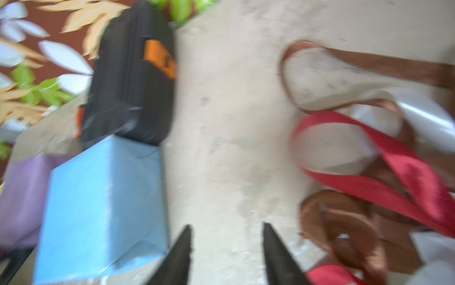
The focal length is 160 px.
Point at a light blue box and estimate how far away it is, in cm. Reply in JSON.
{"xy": [105, 230], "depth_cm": 15.5}
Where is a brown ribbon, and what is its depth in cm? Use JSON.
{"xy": [378, 248], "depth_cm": 11.3}
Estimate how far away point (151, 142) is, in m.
0.23
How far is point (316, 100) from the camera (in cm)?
18.0
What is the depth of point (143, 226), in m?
0.18
